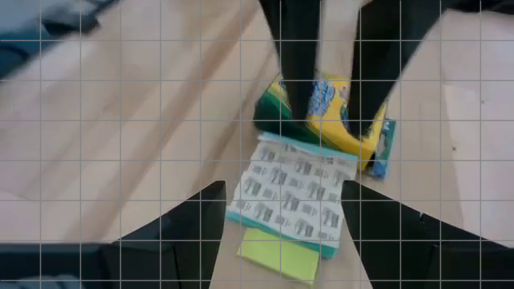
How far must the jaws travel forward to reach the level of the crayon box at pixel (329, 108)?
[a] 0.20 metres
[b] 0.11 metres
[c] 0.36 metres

b

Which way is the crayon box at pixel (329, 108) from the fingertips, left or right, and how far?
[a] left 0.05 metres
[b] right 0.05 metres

b

